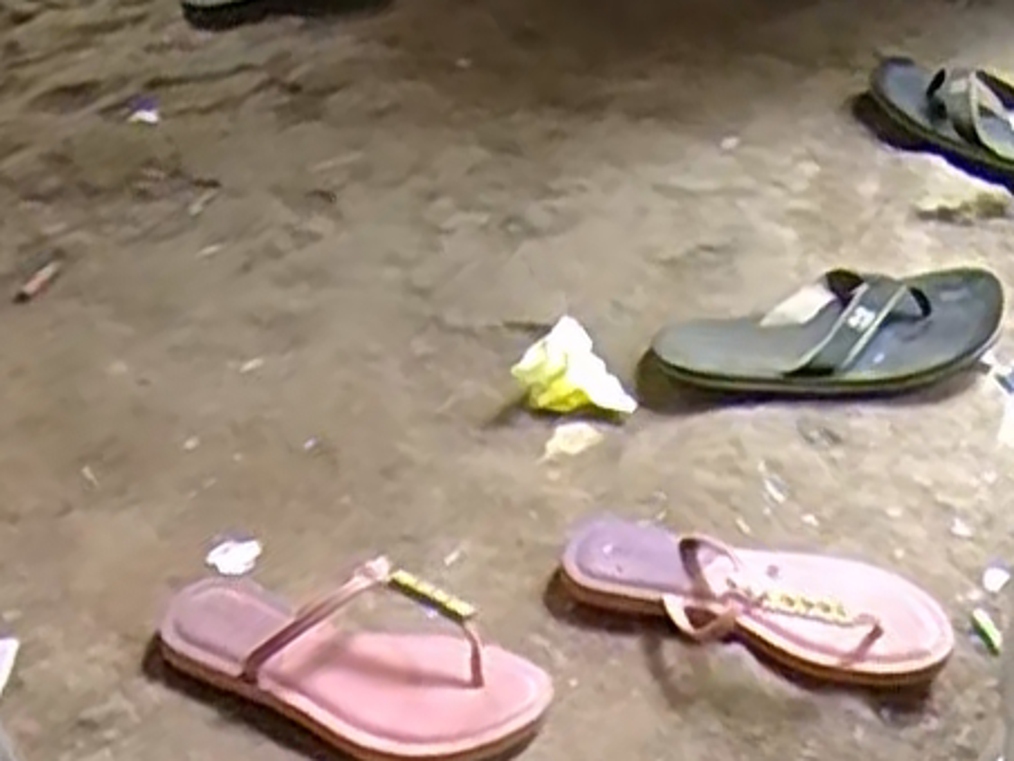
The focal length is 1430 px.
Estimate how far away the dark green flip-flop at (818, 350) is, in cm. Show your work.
Endpoints: (654, 336), (1000, 330)
Actual span ≈ 25.6 cm
Span in pixels = √((1000 - 654)² + (336 - 330)²) = 346 px
Distance from the camera = focal length × actual span / span in pixels = 1430 × 25.6 / 346 = 105.8 cm
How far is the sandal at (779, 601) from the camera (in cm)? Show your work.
Endpoints: (560, 566), (954, 637)
Actual span ≈ 23.5 cm
Span in pixels = √((954 - 560)² + (637 - 566)²) = 400 px
Distance from the camera = focal length × actual span / span in pixels = 1430 × 23.5 / 400 = 84.0 cm
